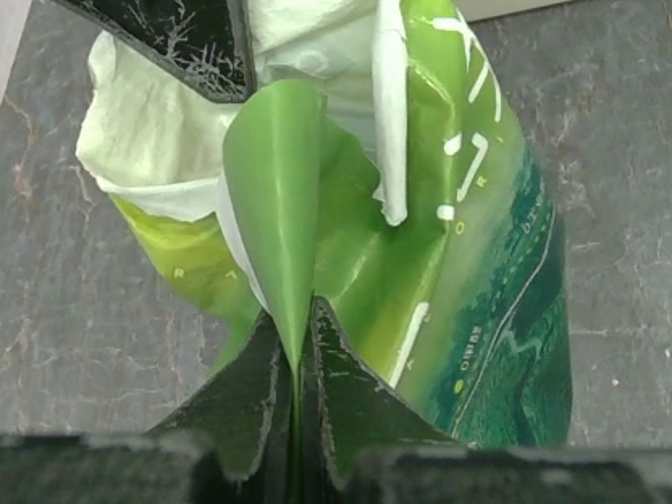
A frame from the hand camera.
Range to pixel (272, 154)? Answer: 12.9 cm
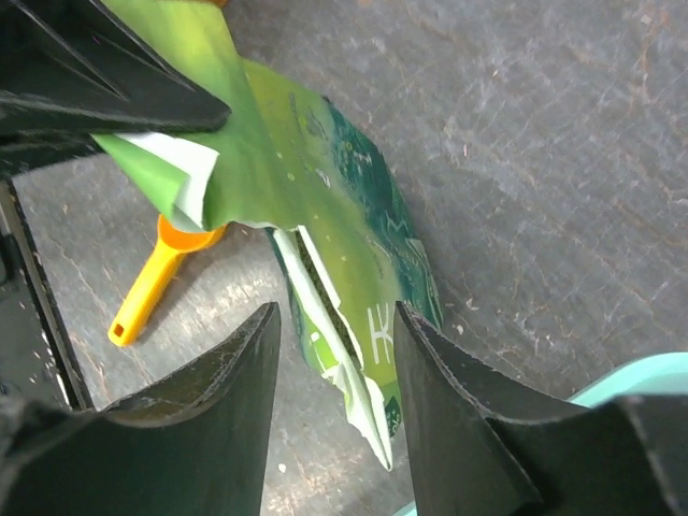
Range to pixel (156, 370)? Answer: 45.3 cm
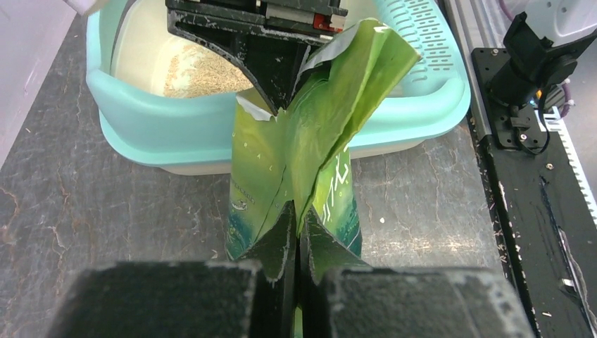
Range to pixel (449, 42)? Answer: 40.5 cm
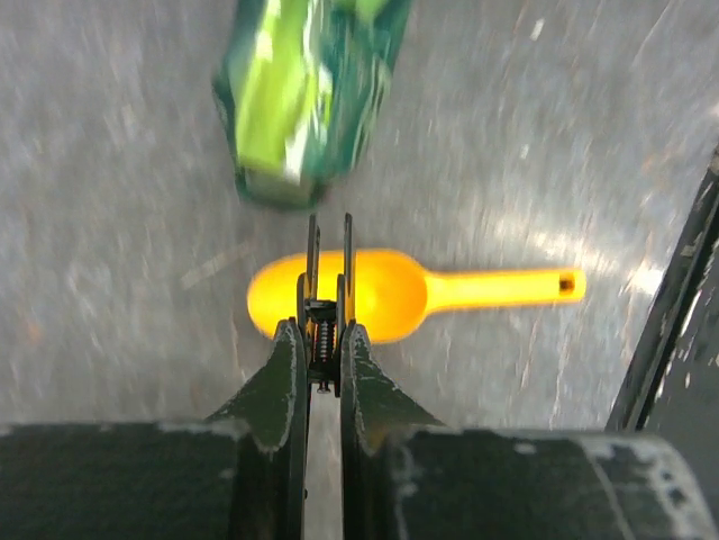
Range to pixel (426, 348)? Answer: 36.7 cm
